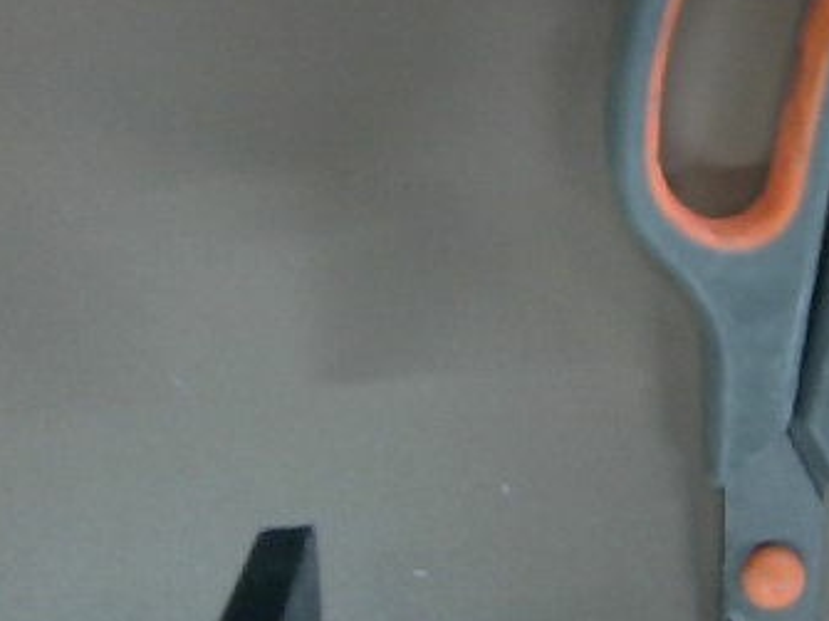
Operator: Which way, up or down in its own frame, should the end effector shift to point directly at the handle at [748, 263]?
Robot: up
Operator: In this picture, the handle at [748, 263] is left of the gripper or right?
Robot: right
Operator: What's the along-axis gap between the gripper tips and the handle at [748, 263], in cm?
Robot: 1 centimetre
